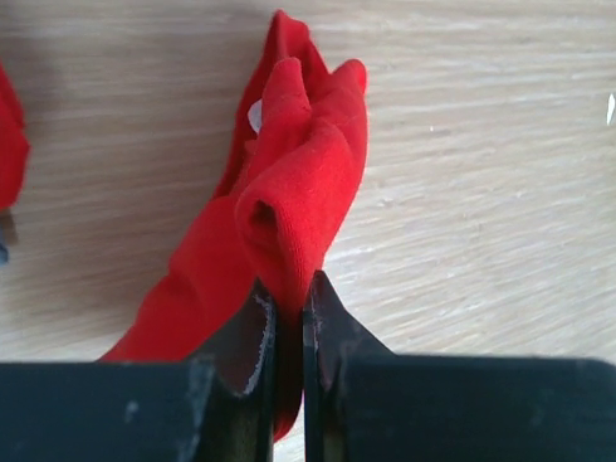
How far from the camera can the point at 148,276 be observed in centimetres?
32.4

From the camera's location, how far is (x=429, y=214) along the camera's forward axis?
42.4 cm

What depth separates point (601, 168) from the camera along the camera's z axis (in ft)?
1.713

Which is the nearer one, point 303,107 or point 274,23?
point 303,107

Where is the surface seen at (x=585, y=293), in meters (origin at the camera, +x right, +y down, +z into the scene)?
(0.315, 0.071, 0.563)

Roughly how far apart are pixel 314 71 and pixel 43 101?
6.25 inches

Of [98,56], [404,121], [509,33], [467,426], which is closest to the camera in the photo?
[467,426]

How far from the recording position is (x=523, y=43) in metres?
0.427

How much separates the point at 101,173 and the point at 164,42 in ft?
0.287

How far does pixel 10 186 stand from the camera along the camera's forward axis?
8.71 inches

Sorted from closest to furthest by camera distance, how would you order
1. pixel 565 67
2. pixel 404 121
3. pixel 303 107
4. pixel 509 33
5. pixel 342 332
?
pixel 342 332 → pixel 303 107 → pixel 404 121 → pixel 509 33 → pixel 565 67

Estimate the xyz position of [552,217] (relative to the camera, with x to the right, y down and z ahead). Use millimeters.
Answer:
(250, -14, 503)

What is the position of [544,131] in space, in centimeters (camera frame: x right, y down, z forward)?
(22.7, -9.5, 46.7)

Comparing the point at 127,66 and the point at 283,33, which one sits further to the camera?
the point at 283,33

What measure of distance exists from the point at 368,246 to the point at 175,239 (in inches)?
6.17

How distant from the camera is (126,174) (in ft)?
0.988

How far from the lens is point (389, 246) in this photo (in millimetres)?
412

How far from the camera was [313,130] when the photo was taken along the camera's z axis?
0.638ft

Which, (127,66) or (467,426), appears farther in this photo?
(127,66)

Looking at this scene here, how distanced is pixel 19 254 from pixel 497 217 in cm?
39.1

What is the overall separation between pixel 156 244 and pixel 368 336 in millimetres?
259

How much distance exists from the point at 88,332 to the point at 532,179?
407mm

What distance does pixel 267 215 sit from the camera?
12.9 cm
